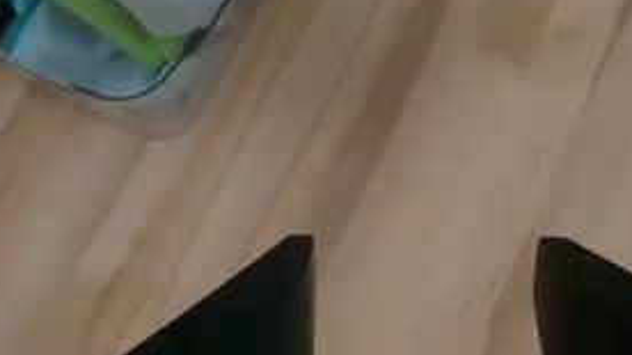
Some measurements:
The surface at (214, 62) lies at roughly 0.49 m from the camera.
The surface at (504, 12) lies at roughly 0.52 m from the camera.
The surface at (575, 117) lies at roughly 0.50 m from the camera.
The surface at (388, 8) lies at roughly 0.52 m from the camera.
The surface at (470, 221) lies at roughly 0.48 m from the camera.
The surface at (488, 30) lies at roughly 0.52 m from the camera.
